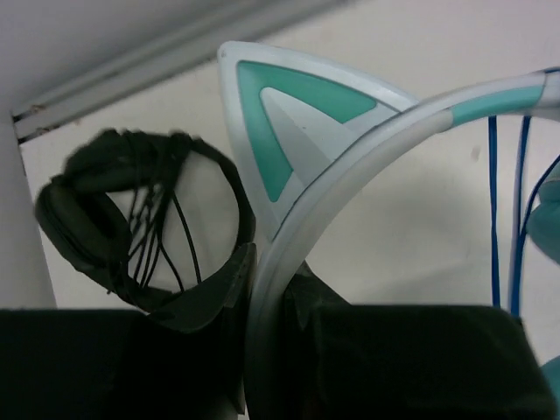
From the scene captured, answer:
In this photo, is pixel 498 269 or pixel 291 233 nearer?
pixel 291 233

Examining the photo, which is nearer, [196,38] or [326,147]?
[326,147]

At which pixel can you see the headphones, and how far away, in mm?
(297,114), 95 mm

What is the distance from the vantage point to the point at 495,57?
0.880ft

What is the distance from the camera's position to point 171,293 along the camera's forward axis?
321 millimetres

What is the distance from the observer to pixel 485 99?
88 mm

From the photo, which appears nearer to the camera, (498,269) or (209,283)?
(209,283)

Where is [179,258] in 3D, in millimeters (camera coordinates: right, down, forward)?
(-105, 45, 348)

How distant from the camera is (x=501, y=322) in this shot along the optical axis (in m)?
0.034

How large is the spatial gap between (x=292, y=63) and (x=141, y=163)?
22.6 centimetres

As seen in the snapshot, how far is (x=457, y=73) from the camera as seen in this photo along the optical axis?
0.905 feet

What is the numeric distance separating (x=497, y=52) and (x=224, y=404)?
1.038ft

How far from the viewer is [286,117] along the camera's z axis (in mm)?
95

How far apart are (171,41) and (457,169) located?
316mm

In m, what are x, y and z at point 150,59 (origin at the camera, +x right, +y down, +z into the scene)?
(-0.145, -0.171, 0.373)

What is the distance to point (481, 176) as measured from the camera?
0.273m

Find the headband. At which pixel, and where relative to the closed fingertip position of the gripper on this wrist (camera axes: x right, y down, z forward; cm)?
[420,112], offset (4.2, -4.3, -6.1)

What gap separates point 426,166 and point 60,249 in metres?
0.311

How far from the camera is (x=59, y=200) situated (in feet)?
0.903
